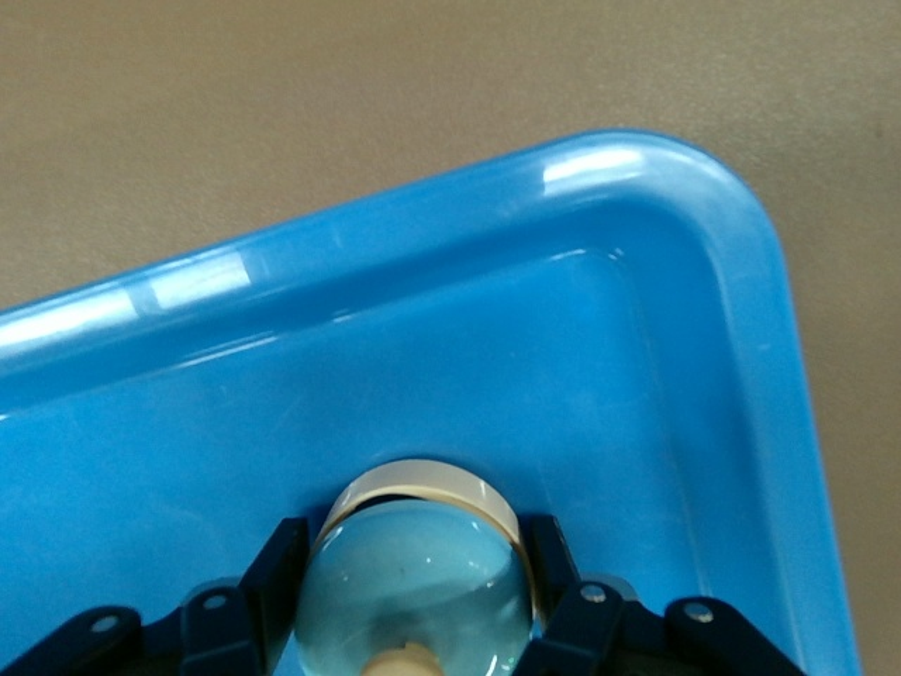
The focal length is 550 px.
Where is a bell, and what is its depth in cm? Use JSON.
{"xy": [410, 593], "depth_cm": 11.9}
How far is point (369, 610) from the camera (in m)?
0.119
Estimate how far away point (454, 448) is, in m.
0.150
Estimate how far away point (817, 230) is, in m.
0.138
